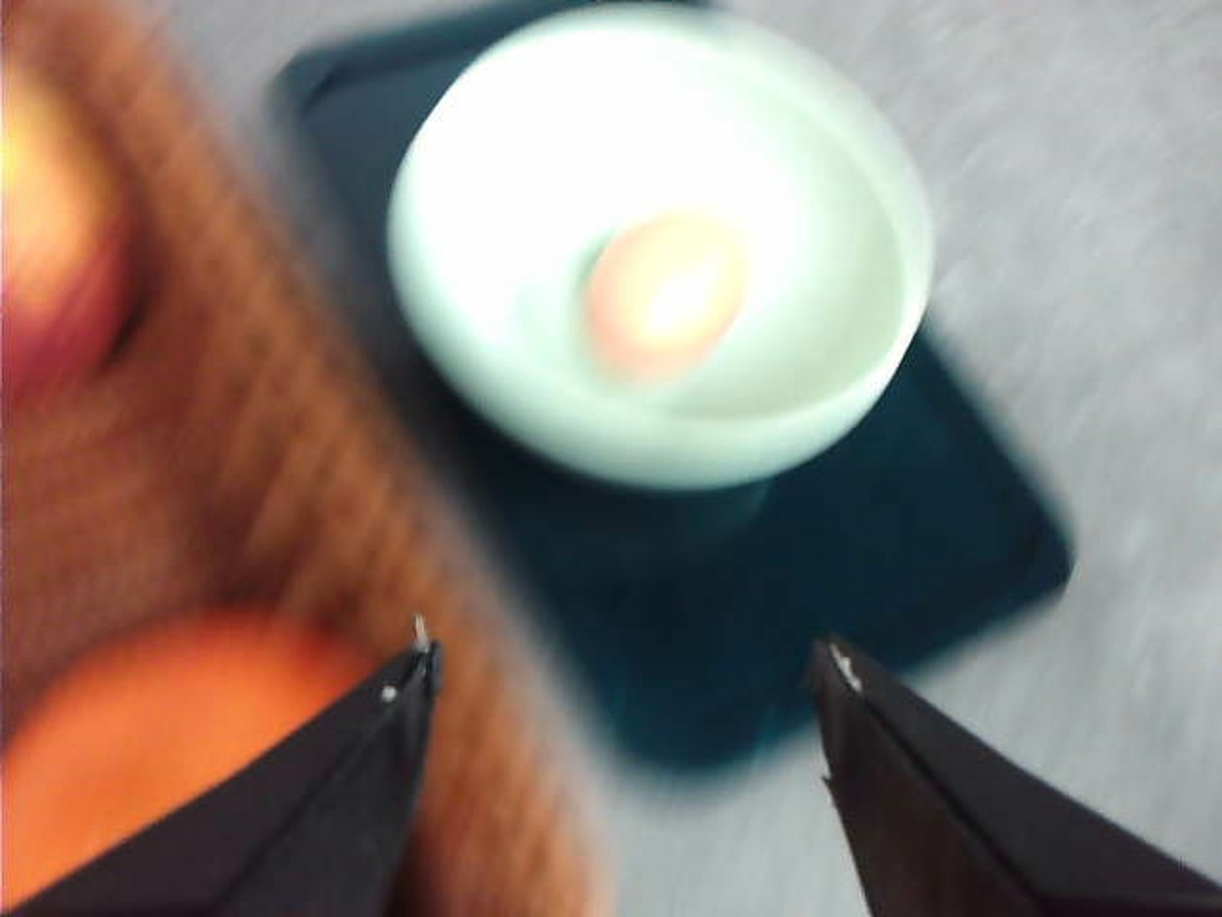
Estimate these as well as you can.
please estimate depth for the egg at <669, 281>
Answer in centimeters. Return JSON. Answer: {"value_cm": 26.4}
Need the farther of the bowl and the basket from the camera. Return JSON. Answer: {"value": "bowl"}
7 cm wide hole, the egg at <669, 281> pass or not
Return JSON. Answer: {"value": true}
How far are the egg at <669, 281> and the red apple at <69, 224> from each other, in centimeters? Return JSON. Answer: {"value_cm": 15.3}
